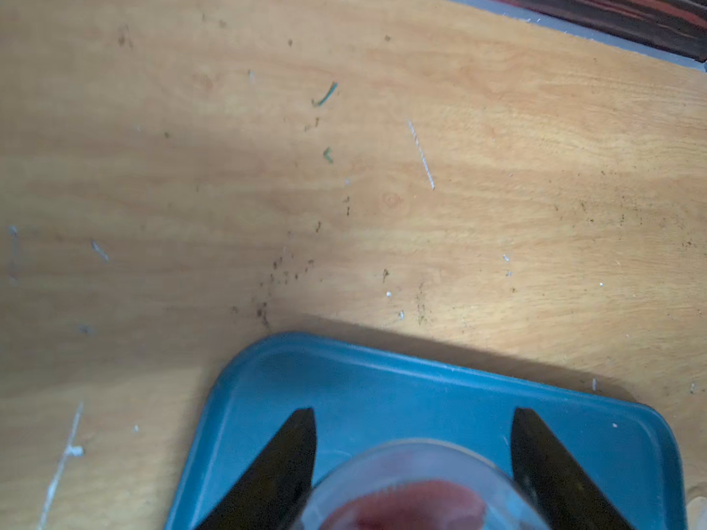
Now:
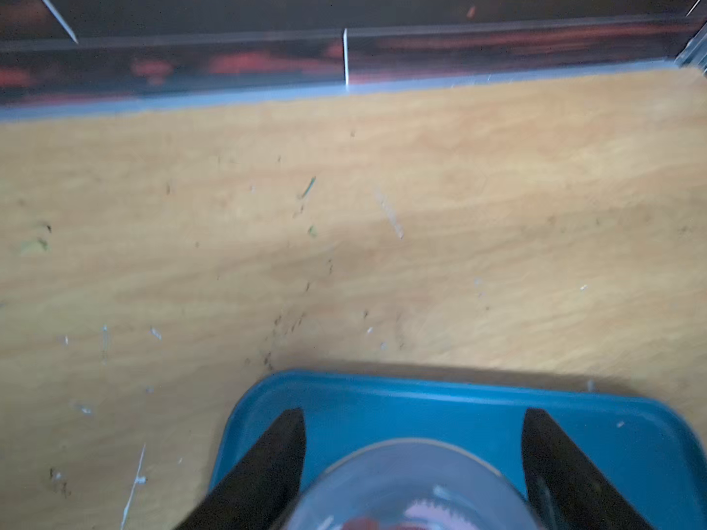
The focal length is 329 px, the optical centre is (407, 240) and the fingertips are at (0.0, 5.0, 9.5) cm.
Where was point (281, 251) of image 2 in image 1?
[286, 173]
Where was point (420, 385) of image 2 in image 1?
[438, 367]
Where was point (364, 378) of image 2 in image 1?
[379, 352]
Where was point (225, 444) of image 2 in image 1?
[207, 418]
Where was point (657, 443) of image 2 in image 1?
[641, 446]
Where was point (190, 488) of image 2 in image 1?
[149, 465]
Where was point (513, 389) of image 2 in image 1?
[527, 381]
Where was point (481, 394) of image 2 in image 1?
[499, 383]
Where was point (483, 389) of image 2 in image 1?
[504, 379]
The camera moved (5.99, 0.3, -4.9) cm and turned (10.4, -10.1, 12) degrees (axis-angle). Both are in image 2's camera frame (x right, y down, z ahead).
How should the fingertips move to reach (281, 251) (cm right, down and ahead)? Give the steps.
Match in image 1: (286, 173)
Lens distortion: small
Without the rotation = (286, 173) rotated by (-10.4, 10.1, -12) degrees = (345, 254)
Parallax in x = 345 - 281 = 64 px
Pixels from centre = 345 - 407 = -62 px
Depth = (focal length * move right - pixels from centre * move ahead) / parallax = (329 * 5.99 - (-62) * (-4.9)) / 64 = (1970.71 - 303.8) / 64 = 1666.91 / 64 = 26.0 cm
Right of the camera = (x - centre x) * depth / focal length = (281 - 407) * 26.0 / 329 = -10.0 cm
Down from the camera = (y - centre y) * depth / focal length = (251 - 240) * 26.0 / 329 = 0.9 cm
From the fingertips = (right, down, depth) - fingertips = (-10.0, 0.9, 26.0) - (0.0, 5.0, 9.5) = (-10.0, -4.1, 16.5) cm
Between the fingers? no
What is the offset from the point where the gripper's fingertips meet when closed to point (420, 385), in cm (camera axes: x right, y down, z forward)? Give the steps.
Match in image 1: (438, 367)
Lens distortion: small
Without the rotation = (438, 367) rotated by (-10.4, 10.1, -12) degrees = (540, 431)
Parallax in x = 540 - 420 = 120 px
Pixels from centre = 540 - 407 = 133 px
Depth = (focal length * move right - pixels from centre * move ahead) / parallax = (329 * 5.99 - 133 * (-4.9)) / 120 = (1970.71 - (-651.7)) / 120 = 2622.41 / 120 = 21.9 cm
Right of the camera ≈ 0.9 cm
Down from the camera ≈ 9.0 cm
From the fingertips = (right, down, depth) - fingertips = (0.9, 9.0, 21.9) - (0.0, 5.0, 9.5) = (0.9, 4.0, 12.4) cm
Between the fingers? no
